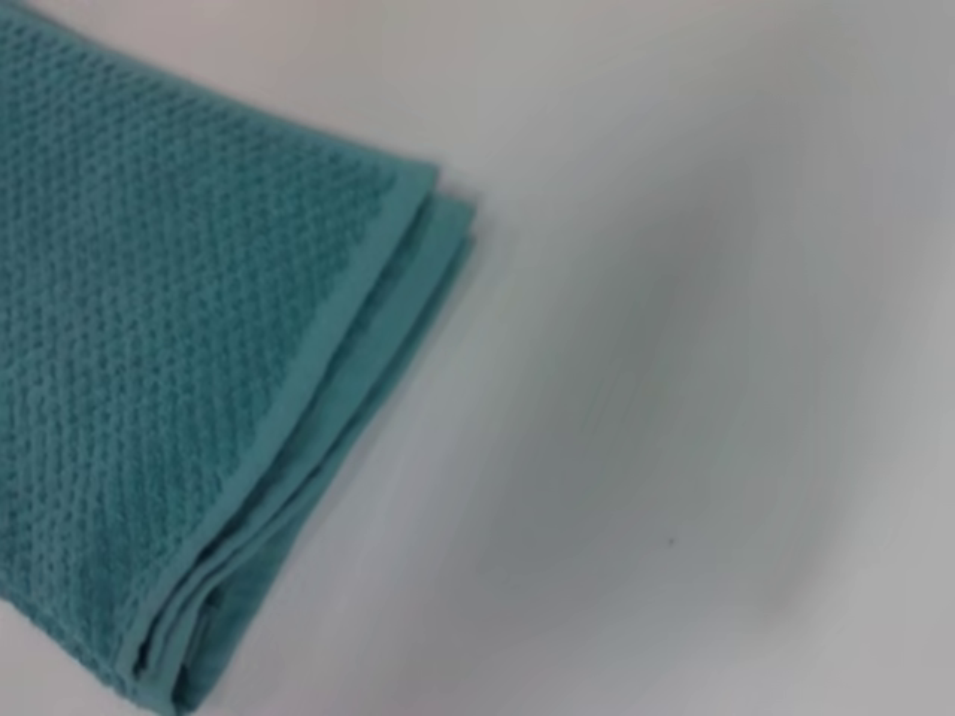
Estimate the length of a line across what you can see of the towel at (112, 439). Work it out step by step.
Physical span ~ 17.0 cm
Edges: (40, 628), (241, 106)
Span in the image = sqrt((241 - 40)**2 + (628 - 106)**2) = 559 px
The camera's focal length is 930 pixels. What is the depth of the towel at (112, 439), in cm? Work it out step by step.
Depth = focal length * physical span / span in the image = 930 * 17.0 / 559 = 28.3 cm
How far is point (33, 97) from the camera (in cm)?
29.7
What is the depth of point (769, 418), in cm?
25.9
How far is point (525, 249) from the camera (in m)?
0.27
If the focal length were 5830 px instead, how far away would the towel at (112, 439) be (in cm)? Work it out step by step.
Depth = focal length * physical span / span in the image = 5830 * 17.0 / 559 = 177.3 cm
